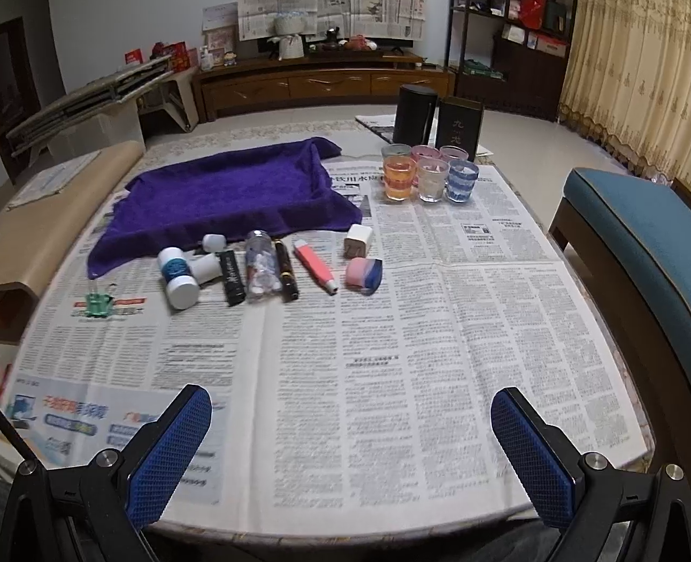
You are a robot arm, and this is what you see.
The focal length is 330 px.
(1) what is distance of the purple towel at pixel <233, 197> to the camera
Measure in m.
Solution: around 0.467 metres
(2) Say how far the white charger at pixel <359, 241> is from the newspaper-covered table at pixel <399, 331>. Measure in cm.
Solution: around 11.2 centimetres
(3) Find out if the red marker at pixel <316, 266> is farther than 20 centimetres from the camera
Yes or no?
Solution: yes
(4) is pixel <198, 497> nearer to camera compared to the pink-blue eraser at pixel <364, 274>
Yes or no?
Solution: yes
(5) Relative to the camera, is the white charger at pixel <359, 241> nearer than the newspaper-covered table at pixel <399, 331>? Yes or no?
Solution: no
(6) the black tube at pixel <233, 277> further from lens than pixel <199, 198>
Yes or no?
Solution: no
